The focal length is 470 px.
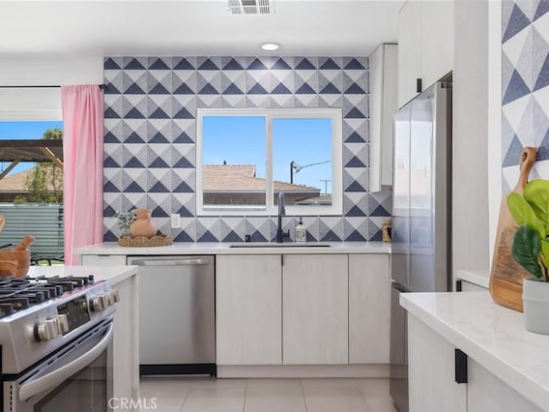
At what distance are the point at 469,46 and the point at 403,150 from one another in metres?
0.66

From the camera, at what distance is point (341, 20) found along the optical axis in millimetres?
3173

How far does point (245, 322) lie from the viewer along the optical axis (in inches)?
130

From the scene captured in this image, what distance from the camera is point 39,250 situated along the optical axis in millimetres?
4132

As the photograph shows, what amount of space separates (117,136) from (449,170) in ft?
9.09

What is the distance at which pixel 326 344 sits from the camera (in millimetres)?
3313

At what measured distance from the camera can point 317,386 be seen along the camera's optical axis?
3.20m

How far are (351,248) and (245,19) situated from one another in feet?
5.64

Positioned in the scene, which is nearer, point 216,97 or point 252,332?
point 252,332

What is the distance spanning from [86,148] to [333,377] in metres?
2.63

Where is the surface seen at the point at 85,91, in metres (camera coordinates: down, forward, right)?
(-0.94, 3.85, -1.56)

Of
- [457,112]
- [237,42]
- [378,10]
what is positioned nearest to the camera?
[457,112]

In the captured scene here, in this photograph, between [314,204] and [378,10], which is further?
[314,204]

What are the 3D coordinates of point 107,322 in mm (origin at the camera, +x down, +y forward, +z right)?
(451, 1812, -646)

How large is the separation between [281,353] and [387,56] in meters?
2.35

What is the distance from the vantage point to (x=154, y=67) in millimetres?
3896

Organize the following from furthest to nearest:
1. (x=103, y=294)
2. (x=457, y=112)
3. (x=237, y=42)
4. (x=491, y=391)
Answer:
(x=237, y=42) → (x=457, y=112) → (x=103, y=294) → (x=491, y=391)

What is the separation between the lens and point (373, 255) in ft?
10.9

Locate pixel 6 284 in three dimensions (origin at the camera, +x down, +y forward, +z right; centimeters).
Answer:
(27, 160, -92)

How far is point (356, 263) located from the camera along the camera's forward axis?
333 cm

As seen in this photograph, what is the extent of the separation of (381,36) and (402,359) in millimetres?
2268

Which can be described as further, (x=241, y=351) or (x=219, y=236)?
(x=219, y=236)

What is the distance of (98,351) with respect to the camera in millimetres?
1611
